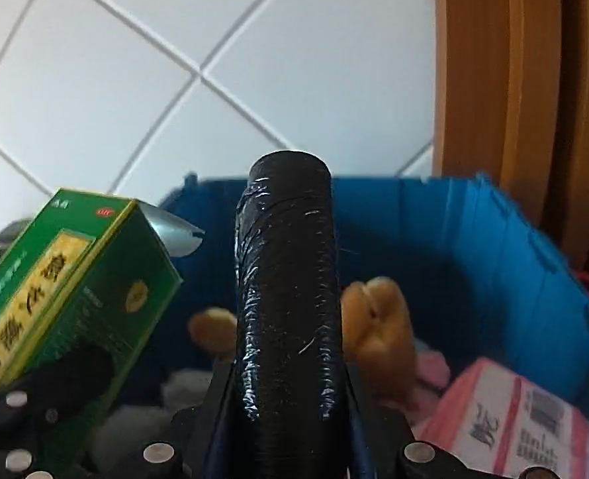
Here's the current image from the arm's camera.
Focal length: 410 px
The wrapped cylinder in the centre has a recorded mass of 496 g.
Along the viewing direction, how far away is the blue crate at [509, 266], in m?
Maybe 0.369 m.
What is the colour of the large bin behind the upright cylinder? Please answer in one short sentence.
The large bin is blue.
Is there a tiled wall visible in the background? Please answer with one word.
Yes
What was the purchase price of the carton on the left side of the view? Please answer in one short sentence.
The purchase price of the carton cannot be determined from the photo.
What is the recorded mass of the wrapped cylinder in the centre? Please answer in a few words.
496 g
